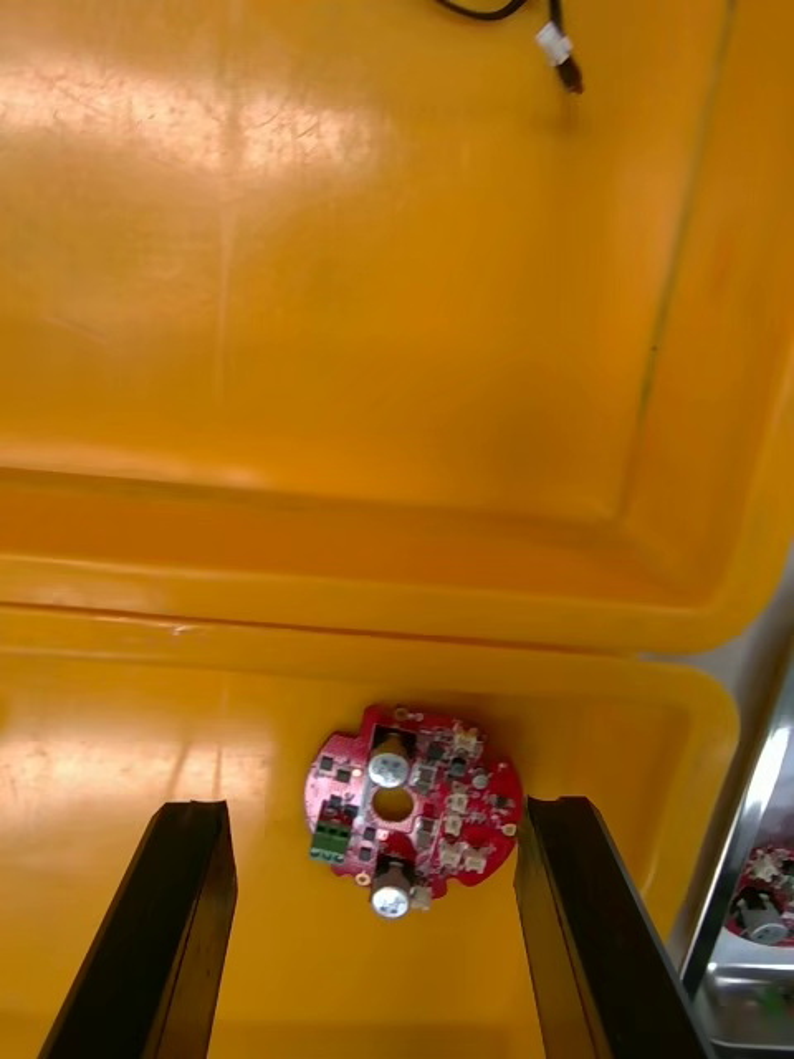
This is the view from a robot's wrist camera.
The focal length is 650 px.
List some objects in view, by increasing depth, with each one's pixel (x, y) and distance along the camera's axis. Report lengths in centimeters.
- yellow plastic tray: [323, 313]; 22.0 cm
- yellow plastic tray: [105, 722]; 26.0 cm
- red circuit board: [462, 823]; 26.8 cm

